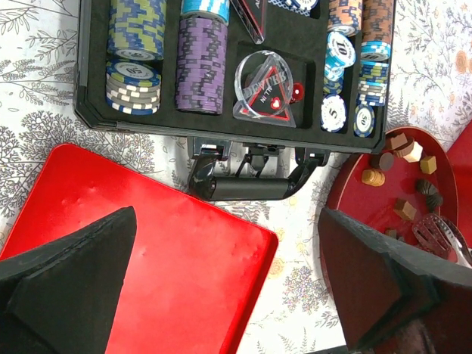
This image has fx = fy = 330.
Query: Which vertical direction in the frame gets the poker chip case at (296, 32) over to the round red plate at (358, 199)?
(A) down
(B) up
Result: (A) down
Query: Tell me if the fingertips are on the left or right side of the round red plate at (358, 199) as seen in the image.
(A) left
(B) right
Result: (A) left
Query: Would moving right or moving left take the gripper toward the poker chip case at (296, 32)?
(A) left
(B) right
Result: (B) right
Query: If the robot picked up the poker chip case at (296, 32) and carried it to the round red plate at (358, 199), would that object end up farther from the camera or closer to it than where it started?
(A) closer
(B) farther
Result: (B) farther
